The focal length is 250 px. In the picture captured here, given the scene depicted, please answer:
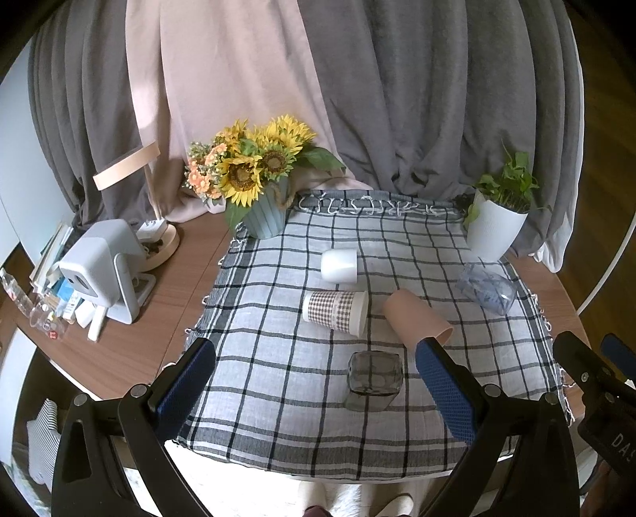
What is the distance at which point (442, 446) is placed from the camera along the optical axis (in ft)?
0.779

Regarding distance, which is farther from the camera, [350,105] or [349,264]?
[350,105]

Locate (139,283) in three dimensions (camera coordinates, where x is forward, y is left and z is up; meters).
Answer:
(0.483, 0.427, -0.032)

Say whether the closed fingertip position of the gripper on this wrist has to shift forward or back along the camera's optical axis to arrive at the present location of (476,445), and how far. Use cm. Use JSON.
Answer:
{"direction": "back", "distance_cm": 8.8}

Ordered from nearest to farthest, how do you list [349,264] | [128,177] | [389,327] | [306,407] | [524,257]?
1. [306,407]
2. [389,327]
3. [349,264]
4. [524,257]
5. [128,177]

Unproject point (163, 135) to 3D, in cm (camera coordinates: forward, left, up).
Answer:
(52.3, 43.6, 38.8)

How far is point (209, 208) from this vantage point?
0.695 metres

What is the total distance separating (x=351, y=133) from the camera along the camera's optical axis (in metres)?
0.553

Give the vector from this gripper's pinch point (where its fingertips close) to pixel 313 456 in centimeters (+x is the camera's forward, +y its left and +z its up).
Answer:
(12.0, 0.2, -20.8)

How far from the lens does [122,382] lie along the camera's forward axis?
1.028 feet

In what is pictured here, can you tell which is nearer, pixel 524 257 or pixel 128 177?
pixel 524 257

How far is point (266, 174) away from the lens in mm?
389

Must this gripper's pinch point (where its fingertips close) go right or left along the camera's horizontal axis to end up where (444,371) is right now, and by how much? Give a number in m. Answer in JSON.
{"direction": "right", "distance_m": 0.050}

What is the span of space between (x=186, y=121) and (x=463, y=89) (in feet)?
2.107

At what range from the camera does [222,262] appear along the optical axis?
527mm

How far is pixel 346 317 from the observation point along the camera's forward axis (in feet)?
1.141

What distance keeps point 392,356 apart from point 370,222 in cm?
41.3

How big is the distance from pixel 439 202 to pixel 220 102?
62.4cm

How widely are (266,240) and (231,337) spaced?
0.866ft

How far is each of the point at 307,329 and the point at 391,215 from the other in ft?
1.293

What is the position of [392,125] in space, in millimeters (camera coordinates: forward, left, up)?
(474, -180, 334)

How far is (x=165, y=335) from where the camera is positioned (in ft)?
1.301

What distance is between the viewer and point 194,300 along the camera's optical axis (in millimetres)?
455

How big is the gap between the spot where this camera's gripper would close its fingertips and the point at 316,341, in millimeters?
263

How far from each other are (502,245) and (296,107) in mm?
572

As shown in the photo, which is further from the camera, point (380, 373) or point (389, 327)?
point (389, 327)

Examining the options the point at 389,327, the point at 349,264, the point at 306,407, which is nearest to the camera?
the point at 306,407
